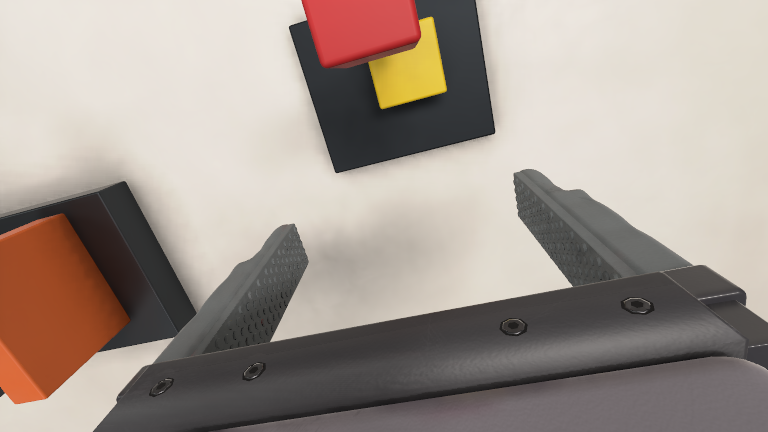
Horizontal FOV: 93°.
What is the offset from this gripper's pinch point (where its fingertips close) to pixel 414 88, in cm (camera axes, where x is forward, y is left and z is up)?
(7.6, -1.1, 9.3)

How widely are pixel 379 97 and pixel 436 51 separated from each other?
5.0 cm

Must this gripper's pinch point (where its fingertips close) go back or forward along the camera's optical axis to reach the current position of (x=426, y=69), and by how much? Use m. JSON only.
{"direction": "forward", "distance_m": 0.071}

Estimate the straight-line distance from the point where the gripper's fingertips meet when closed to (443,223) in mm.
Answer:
169

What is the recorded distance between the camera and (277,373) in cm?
7.0

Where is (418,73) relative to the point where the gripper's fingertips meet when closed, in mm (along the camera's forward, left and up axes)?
(72, -14, 103)

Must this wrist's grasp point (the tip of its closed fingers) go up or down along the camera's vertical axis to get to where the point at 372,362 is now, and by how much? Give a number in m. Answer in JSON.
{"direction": "down", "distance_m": 0.024}

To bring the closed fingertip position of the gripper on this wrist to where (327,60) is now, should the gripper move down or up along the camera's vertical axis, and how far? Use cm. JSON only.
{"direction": "up", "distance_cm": 4.6}

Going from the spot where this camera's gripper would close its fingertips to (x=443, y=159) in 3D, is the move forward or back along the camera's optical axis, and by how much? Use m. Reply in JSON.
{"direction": "forward", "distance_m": 0.139}

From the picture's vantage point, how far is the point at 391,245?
0.36m

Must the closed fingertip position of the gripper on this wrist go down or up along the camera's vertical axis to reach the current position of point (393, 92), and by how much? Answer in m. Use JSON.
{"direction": "up", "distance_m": 0.091}

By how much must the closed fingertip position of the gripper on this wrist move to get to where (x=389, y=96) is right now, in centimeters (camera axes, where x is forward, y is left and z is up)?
(7.9, 0.6, 8.9)

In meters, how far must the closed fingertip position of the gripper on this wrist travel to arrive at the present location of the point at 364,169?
0.15

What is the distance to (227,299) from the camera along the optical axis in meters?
0.13

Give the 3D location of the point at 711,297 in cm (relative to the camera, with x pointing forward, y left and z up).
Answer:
(7.2, -6.5, -1.6)

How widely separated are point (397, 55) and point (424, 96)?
34 millimetres

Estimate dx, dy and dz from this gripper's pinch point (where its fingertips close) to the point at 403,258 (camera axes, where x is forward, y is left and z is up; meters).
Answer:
(0.179, -0.009, -0.040)

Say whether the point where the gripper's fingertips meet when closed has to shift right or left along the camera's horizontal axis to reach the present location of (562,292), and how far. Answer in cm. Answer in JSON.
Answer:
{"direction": "right", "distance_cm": 2.4}

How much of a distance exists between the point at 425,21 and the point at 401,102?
54mm

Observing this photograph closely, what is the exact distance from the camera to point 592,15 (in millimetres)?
278
